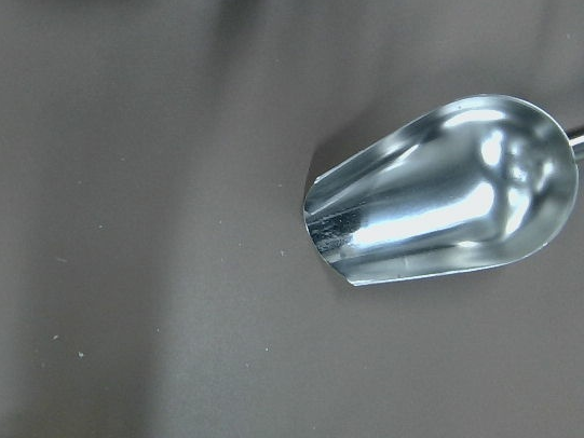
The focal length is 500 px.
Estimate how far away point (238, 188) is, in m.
0.31
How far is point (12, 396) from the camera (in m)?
0.32
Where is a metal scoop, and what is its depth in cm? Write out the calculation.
Location: (467, 189)
Edge pixels: (432, 112), (461, 271)
Span in the image = sqrt((461 - 432)^2 + (271 - 112)^2) = 162 px
True span: about 9.8 cm
Depth = focal length * true span / span in the image = 500 * 9.8 / 162 = 30.2 cm
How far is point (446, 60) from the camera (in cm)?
30.7
